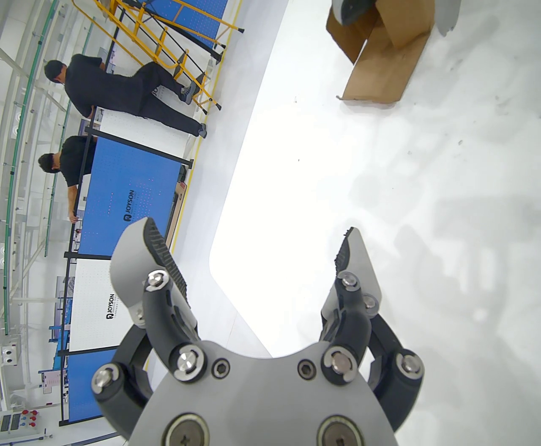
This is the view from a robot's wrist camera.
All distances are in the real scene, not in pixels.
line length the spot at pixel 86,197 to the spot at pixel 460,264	2.917 m
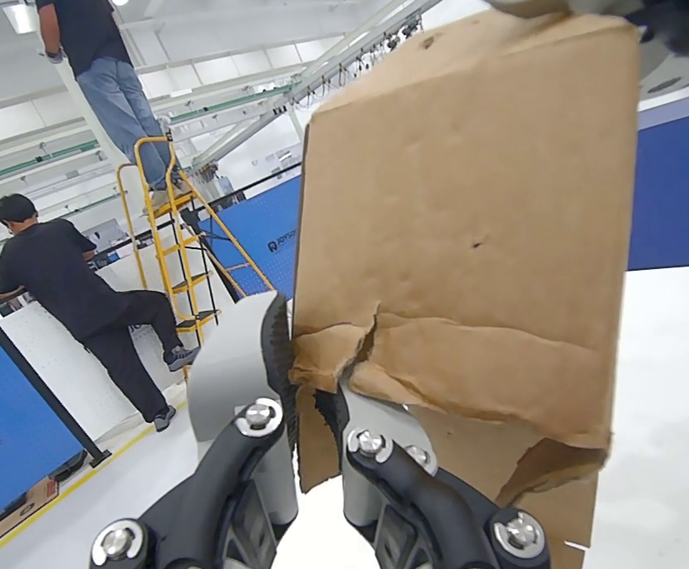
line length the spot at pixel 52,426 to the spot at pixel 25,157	5.135 m
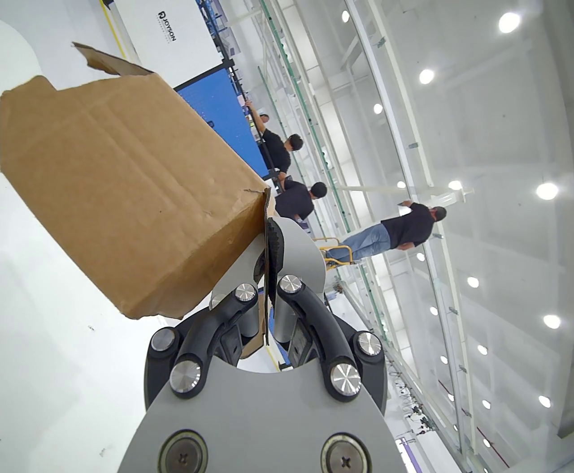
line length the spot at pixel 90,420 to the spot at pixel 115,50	3.194 m
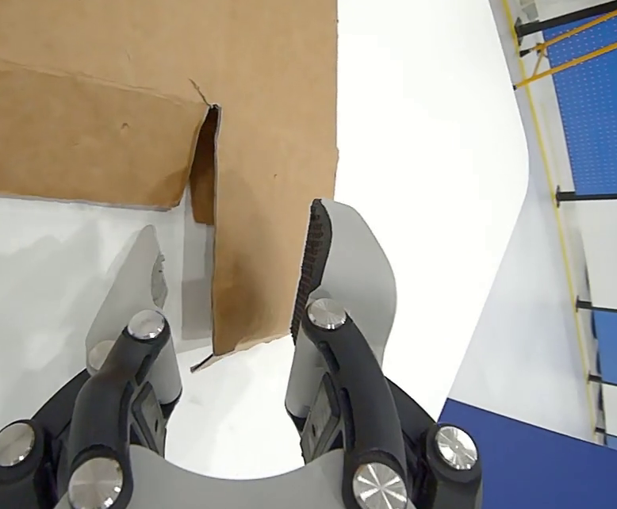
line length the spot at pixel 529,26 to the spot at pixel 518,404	2.478 m
